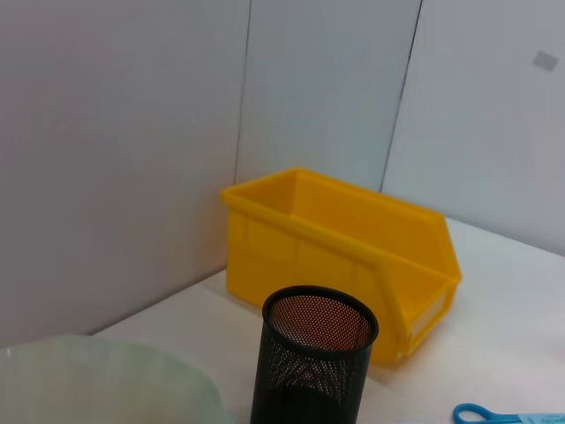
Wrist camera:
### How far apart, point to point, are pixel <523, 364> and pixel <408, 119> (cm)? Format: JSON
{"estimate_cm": 46.4}

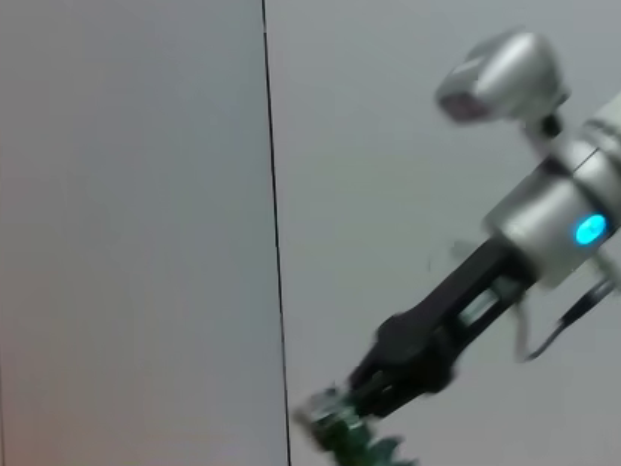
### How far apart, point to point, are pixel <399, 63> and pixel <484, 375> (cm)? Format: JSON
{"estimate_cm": 31.4}

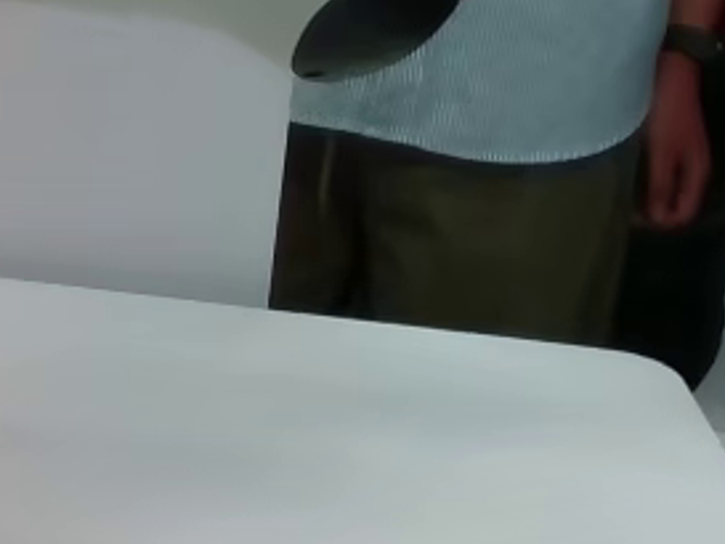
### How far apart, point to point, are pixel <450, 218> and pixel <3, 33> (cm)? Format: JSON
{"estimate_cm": 47.6}

